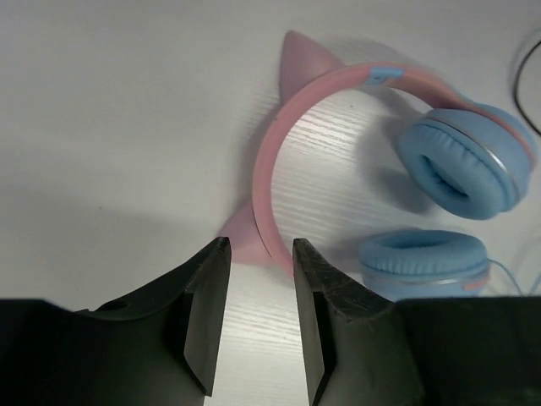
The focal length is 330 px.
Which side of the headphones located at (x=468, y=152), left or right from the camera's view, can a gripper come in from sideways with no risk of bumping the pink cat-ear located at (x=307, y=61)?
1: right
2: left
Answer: 1
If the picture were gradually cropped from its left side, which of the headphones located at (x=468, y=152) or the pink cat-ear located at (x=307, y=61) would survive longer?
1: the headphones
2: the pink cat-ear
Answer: 1
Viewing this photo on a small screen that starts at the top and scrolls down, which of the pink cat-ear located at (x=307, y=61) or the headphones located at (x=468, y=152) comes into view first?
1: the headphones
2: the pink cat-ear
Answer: 2
